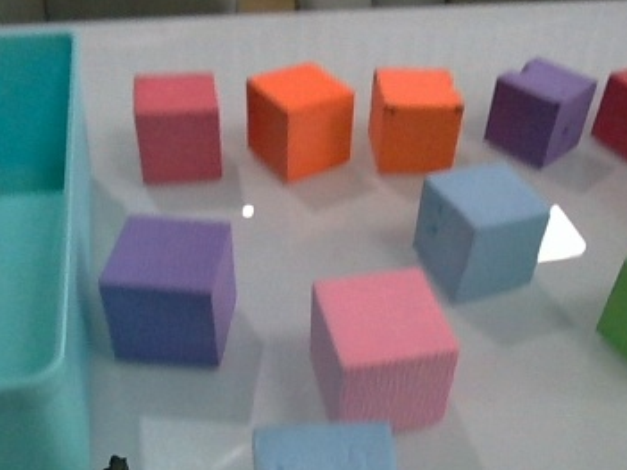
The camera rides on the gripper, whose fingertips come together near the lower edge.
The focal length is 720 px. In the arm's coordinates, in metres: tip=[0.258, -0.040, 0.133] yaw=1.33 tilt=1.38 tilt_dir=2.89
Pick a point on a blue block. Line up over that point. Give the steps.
Blue block: pixel (481, 229)
Where the gripper would land: below the picture
Gap right in the picture ≈ 0.086 m
Gap up in the picture ≈ 0.278 m
Picture right, in the arm's axes = (cos(yaw), sin(yaw)) = (cos(1.33), sin(1.33)) = (0.238, 0.971)
Picture up, in the arm's axes = (-sin(yaw), cos(yaw)) = (-0.971, 0.238)
Move = gap right · picture right + gap up · picture up = 0.086 · (0.238, 0.971) + 0.278 · (-0.971, 0.238) = (-0.249, 0.150) m
Goal = tip + move = (0.258, -0.040) + (-0.249, 0.150) = (0.009, 0.110) m
Distance to move = √((-0.249)² + 0.150²) = 0.291 m
Lined up to begin with (within 0.02 m)? 0.291 ≥ 0.02, so no
